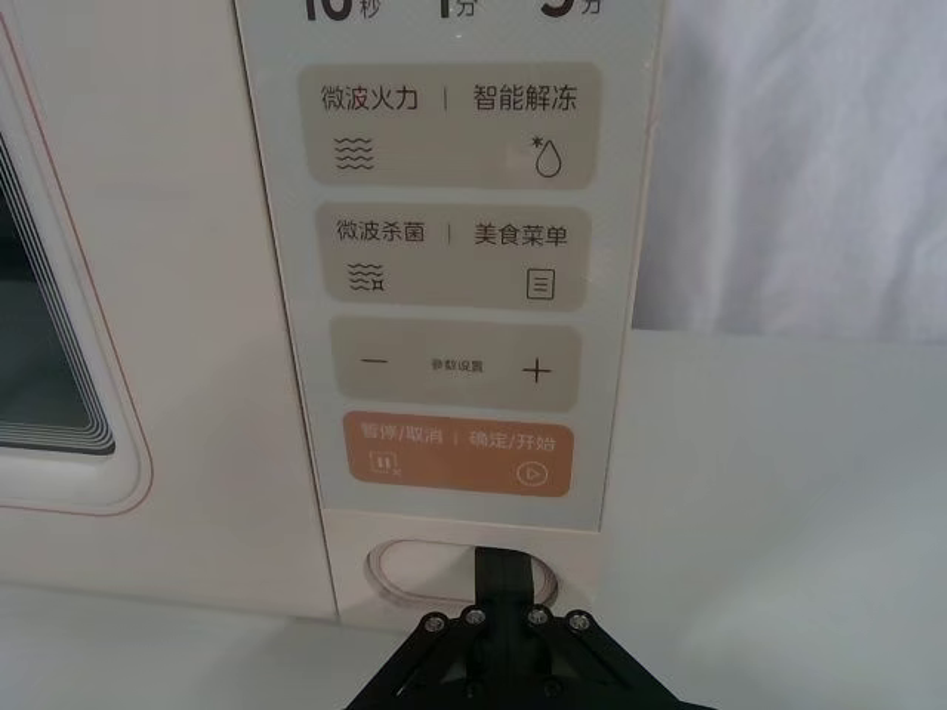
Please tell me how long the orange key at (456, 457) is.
59 millimeters

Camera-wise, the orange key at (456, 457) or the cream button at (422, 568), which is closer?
the orange key

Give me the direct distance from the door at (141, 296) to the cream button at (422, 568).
107 millimeters

